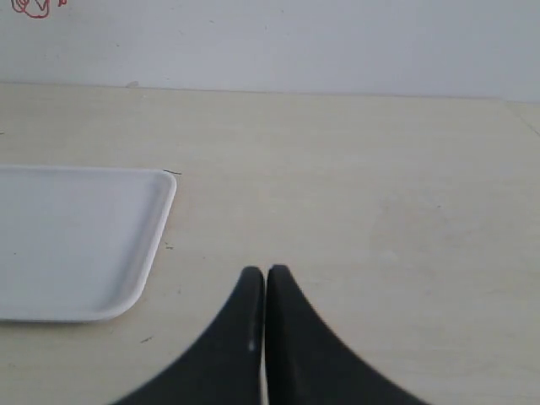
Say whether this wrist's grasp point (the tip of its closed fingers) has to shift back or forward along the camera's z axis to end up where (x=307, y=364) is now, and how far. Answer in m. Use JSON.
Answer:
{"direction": "back", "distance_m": 0.050}

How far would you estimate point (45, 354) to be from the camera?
28.9 cm

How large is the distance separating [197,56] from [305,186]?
308mm

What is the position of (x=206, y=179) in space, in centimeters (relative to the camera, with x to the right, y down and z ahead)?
(-7.0, -0.7, 46.8)

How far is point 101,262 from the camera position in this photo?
0.359 metres

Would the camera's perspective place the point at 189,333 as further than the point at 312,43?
No

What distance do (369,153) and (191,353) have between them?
476 millimetres

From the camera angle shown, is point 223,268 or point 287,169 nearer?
point 223,268

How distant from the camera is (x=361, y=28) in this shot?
607 millimetres

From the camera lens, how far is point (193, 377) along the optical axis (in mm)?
66

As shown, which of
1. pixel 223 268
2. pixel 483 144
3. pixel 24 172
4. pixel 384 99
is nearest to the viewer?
pixel 223 268

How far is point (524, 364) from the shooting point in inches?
11.46

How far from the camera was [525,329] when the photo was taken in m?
0.315

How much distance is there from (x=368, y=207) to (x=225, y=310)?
1.181 feet

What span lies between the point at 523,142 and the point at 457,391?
40.0 centimetres

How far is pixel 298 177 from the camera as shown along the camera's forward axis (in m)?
0.475

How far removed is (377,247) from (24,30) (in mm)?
597

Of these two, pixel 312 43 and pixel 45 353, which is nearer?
pixel 45 353

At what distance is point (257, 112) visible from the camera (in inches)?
24.12

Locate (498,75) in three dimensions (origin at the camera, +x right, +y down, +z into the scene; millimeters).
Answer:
(352, -168, 644)

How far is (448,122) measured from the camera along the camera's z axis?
1.956 feet

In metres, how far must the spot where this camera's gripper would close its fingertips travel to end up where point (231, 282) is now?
0.233

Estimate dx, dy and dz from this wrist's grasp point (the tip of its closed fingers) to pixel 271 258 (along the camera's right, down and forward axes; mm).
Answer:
(3, 33, 249)

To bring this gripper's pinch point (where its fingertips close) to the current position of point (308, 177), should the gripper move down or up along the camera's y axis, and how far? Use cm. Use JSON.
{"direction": "up", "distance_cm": 4.1}

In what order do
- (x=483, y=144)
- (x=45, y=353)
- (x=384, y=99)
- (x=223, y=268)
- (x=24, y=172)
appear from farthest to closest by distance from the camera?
(x=384, y=99) → (x=483, y=144) → (x=24, y=172) → (x=223, y=268) → (x=45, y=353)

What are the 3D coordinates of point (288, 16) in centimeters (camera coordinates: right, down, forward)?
(2.9, -24.3, 60.1)

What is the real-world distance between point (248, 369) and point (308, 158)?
1.471 ft
